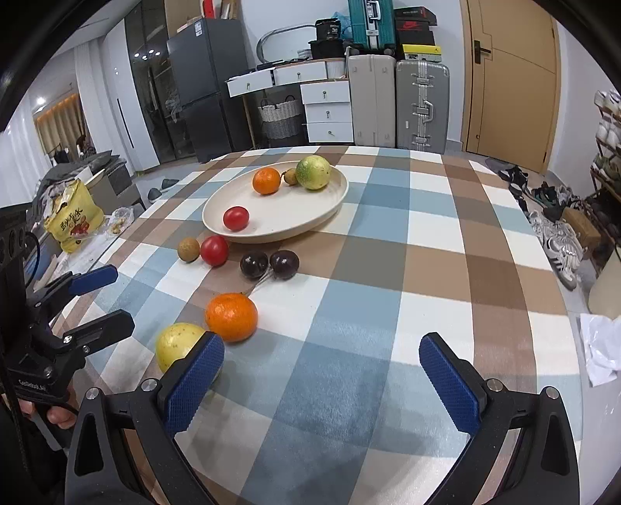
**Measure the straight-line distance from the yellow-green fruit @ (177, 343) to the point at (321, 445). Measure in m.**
0.129 m.

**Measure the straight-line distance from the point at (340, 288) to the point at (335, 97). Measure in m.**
1.881 m.

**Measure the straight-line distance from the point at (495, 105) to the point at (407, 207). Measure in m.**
2.622 m.

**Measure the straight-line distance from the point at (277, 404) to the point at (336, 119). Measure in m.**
2.007 m.

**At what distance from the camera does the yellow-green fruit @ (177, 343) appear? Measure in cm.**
14.9 cm.

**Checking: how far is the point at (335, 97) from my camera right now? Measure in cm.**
152.2 cm.

